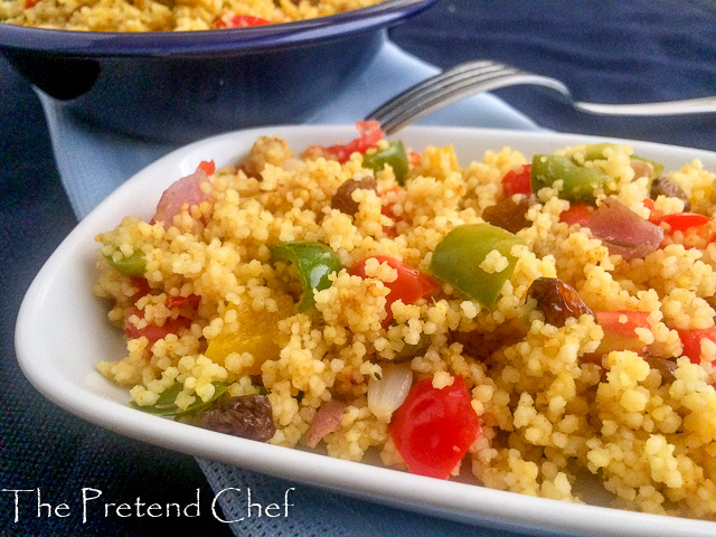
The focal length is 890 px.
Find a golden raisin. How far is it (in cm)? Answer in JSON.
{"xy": [557, 300], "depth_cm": 16.8}
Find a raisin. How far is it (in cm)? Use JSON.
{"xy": [241, 417], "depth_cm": 16.6}
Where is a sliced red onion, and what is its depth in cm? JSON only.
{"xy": [624, 231], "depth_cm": 18.9}
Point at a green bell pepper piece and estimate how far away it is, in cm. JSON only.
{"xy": [172, 408], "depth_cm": 17.1}
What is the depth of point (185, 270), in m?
0.185
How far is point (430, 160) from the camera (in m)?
0.220
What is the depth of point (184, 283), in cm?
18.9
